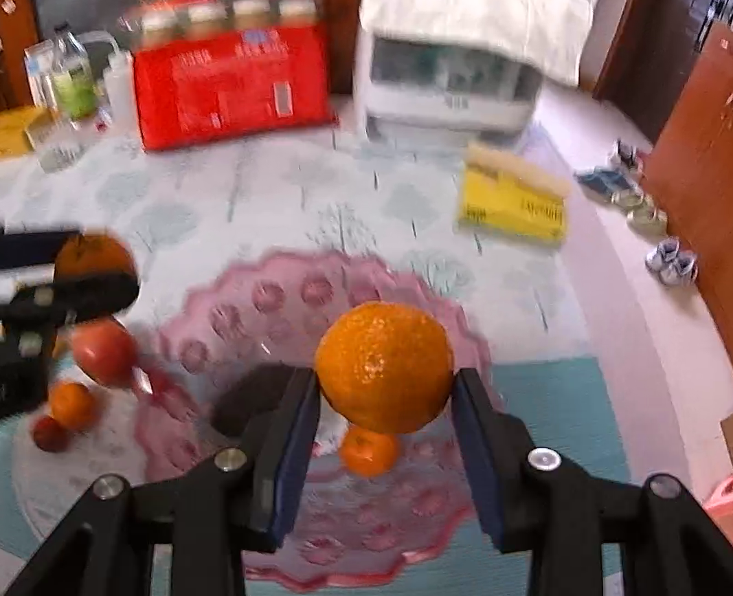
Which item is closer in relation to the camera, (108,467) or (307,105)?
(108,467)

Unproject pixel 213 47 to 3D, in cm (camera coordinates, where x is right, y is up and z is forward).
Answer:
(-21.3, 33.6, 47.0)

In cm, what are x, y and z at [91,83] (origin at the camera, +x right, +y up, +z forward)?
(-50.0, 37.0, 56.0)

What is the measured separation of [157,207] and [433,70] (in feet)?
1.301

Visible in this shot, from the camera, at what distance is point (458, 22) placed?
1.295 ft

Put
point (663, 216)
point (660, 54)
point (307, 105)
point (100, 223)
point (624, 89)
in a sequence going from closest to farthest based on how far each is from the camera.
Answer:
1. point (100, 223)
2. point (307, 105)
3. point (663, 216)
4. point (660, 54)
5. point (624, 89)

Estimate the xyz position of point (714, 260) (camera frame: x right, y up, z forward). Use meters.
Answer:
(1.544, 0.138, 1.392)

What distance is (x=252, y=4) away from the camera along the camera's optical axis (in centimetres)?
47.5

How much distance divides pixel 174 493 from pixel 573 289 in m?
0.486

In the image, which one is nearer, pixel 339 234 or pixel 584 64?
pixel 339 234

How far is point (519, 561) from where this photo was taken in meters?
0.282

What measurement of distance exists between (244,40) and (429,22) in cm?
25.7

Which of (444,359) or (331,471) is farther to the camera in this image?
(331,471)

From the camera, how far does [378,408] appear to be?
0.355 ft

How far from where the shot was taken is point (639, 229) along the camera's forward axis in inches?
66.60

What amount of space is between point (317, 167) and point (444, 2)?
0.276 m

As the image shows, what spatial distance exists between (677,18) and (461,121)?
2761 millimetres

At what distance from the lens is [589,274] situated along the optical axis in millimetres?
477

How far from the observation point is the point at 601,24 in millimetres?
2295

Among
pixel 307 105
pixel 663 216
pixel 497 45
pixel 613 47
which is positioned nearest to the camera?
pixel 497 45

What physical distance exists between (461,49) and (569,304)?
34.4cm

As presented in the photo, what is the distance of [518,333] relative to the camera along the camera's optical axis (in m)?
0.419

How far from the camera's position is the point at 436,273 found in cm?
45.8
